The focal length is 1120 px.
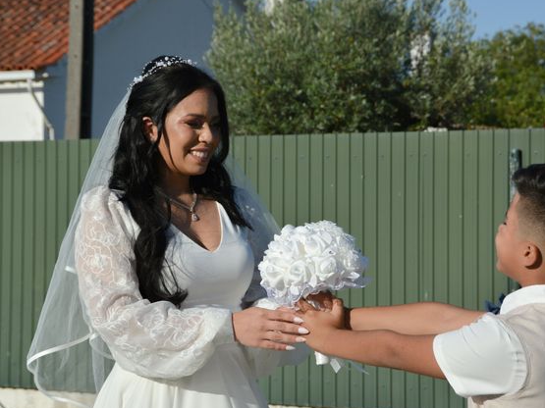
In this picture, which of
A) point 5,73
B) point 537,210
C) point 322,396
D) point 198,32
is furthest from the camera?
point 198,32

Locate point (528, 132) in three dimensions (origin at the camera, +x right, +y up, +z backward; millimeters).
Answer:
(1650, 458, -7204)

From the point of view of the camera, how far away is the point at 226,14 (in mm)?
20385

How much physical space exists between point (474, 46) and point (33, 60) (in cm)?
694

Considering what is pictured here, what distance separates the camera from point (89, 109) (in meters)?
9.05

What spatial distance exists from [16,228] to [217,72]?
963cm

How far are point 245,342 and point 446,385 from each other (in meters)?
4.00

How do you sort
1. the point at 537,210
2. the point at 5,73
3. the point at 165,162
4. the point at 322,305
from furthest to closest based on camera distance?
the point at 5,73 > the point at 165,162 > the point at 322,305 > the point at 537,210

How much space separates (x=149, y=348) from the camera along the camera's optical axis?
366 centimetres

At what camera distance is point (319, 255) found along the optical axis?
3.35m

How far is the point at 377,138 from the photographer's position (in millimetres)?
7646

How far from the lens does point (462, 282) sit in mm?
7388

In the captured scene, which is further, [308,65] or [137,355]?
[308,65]

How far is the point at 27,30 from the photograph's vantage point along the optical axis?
16.8 meters

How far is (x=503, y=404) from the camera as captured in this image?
8.92ft

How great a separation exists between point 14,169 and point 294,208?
7.83ft

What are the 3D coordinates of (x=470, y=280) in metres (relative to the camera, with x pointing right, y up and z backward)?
(1.30, -0.50, -7.37)

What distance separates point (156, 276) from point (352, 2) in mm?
13937

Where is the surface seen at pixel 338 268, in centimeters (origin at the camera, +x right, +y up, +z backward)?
(20, -19, -338)

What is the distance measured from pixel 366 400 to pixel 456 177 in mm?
1642

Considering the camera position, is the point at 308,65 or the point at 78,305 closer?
the point at 78,305

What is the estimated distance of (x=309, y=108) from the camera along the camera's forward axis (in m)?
17.2

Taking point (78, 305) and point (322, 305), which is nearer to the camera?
point (322, 305)
